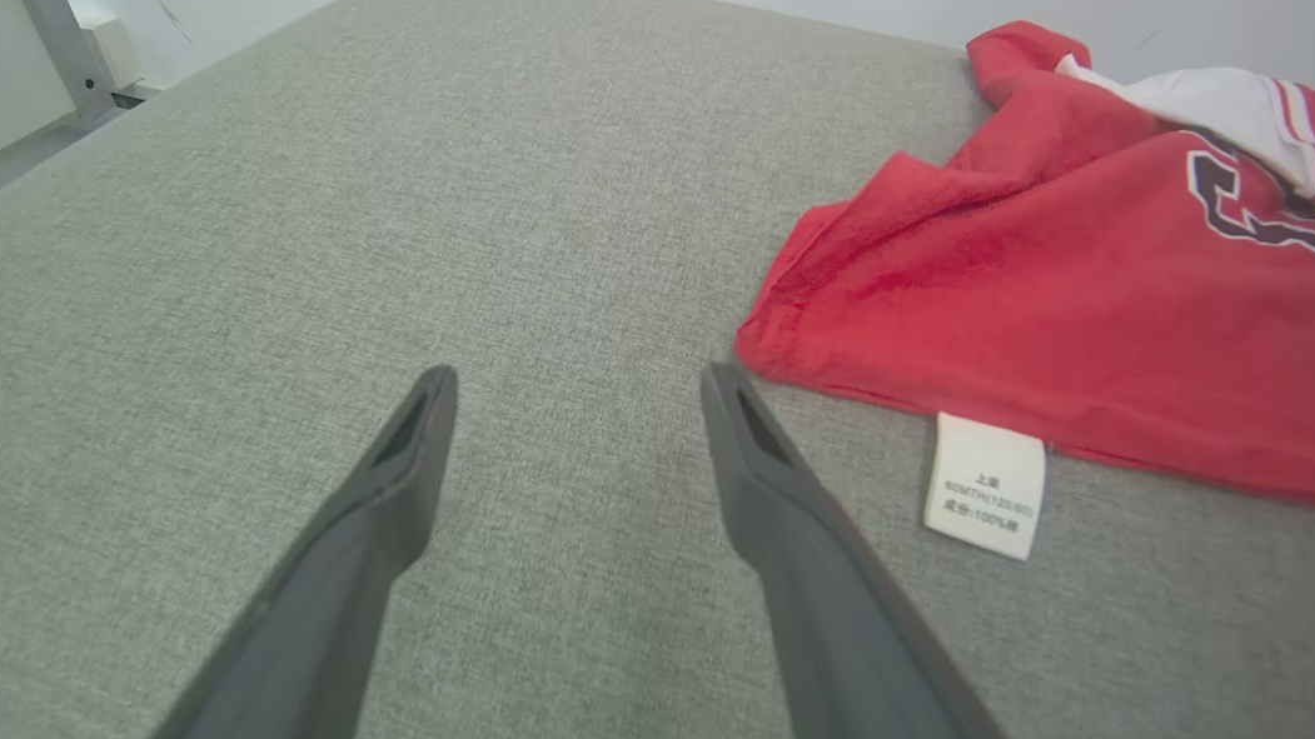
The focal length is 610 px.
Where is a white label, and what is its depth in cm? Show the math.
Position in the image: (986, 494)
Edges: (932, 473), (1041, 502)
Apparent span = √((1041 − 932)² + (502 − 473)²) = 113 px
True span ≈ 2.9 cm
Depth = focal length × true span ÷ apparent span = 610 × 2.9 ÷ 113 = 15.7 cm
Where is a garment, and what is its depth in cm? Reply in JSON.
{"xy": [1086, 288], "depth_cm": 17.9}
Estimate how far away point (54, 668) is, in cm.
13.5
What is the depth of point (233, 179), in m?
0.227
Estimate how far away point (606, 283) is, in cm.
19.5
